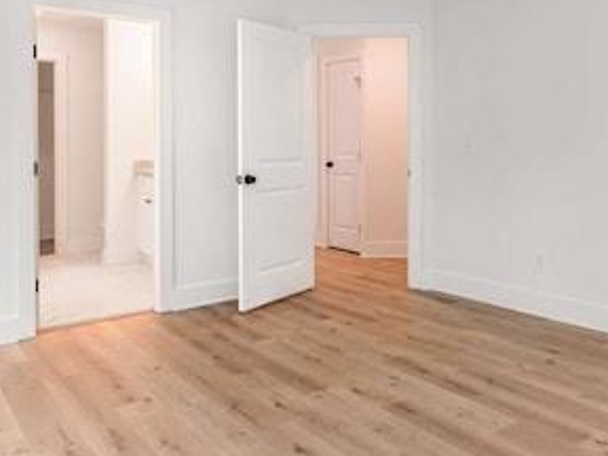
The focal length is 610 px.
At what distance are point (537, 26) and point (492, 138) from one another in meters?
0.86

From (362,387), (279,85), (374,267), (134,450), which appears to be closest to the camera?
(134,450)

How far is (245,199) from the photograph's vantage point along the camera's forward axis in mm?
4487

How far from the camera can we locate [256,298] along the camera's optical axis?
461 centimetres

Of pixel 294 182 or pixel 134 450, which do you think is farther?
pixel 294 182

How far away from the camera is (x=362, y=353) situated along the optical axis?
142 inches

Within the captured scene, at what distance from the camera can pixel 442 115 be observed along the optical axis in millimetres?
4754

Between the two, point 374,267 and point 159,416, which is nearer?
point 159,416

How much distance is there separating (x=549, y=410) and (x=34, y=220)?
318 cm

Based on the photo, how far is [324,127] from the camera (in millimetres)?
7189

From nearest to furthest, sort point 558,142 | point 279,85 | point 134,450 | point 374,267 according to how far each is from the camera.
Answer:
point 134,450 < point 558,142 < point 279,85 < point 374,267

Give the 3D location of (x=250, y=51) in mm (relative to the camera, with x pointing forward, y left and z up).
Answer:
(4387, 375, 1287)

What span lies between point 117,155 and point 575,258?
4.36 metres

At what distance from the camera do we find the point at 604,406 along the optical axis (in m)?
2.79

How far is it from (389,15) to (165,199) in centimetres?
224

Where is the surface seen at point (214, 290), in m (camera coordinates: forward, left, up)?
(4.83, 0.65, -0.44)

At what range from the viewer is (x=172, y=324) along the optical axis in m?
4.32

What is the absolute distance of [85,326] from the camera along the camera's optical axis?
14.2 ft

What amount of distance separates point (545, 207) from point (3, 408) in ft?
10.8

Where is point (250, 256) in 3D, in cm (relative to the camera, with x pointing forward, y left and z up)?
(454, 36, -18)

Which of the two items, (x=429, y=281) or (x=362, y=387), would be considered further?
(x=429, y=281)

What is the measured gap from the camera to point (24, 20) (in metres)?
3.84

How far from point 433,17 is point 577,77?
4.55ft
